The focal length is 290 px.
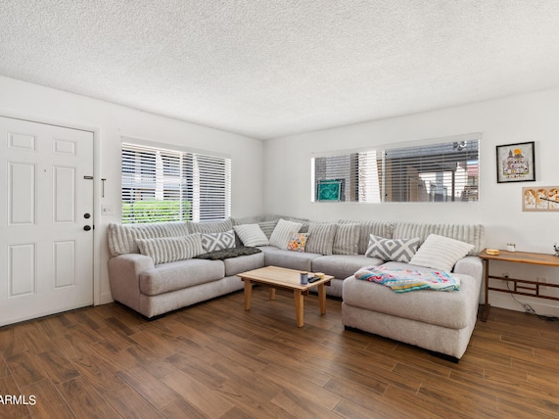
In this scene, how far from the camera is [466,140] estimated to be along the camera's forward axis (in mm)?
3652

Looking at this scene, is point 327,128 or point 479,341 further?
point 327,128

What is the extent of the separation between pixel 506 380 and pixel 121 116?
460cm

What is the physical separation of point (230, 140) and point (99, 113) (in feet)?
6.97

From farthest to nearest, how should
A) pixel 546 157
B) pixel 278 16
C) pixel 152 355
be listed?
pixel 546 157, pixel 152 355, pixel 278 16

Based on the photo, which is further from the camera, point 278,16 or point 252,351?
point 252,351

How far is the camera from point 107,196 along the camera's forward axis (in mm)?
3575

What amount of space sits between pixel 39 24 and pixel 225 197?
11.2 feet

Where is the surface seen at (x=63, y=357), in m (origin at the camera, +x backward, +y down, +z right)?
(-2.26, 1.16, -1.69)

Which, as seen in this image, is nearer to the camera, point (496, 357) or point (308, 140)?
point (496, 357)

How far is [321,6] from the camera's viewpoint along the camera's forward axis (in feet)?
6.00

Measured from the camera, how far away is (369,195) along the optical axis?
4479 mm

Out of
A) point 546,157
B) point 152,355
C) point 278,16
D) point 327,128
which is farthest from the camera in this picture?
point 327,128

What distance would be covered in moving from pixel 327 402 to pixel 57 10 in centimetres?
299

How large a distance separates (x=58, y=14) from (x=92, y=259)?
255cm

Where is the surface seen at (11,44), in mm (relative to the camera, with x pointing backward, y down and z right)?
(-2264, -1290, -2097)

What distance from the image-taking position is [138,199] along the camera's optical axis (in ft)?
12.9

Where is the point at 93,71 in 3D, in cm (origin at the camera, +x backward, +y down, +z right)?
(-272, -129, -175)

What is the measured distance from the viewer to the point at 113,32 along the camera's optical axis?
2105 millimetres

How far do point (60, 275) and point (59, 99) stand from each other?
194cm

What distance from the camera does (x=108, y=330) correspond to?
109 inches

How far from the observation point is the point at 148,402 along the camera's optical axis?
1.75m

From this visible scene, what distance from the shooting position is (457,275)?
273 centimetres
